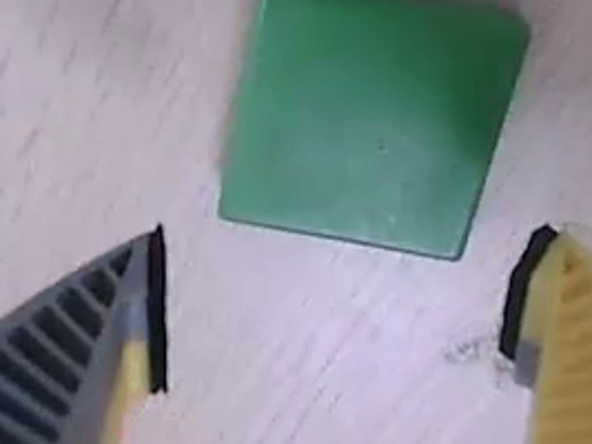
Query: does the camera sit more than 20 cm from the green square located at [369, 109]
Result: No
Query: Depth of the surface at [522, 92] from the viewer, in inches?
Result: 5.4 in
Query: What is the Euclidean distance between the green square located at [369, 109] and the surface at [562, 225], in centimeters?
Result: 3.3 cm
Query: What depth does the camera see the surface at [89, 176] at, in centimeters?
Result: 14.5 cm
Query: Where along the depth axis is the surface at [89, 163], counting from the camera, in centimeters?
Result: 14.4 cm
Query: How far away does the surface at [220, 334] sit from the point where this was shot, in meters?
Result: 0.159 m
